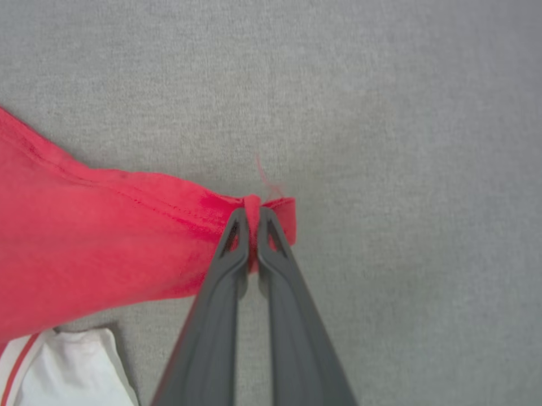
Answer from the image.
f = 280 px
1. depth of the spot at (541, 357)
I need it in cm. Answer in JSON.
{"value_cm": 18.5}
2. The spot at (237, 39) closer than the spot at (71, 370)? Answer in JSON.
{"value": false}
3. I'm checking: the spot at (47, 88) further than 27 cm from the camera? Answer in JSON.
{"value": false}
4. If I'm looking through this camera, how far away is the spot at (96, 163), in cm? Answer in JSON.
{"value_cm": 17.6}
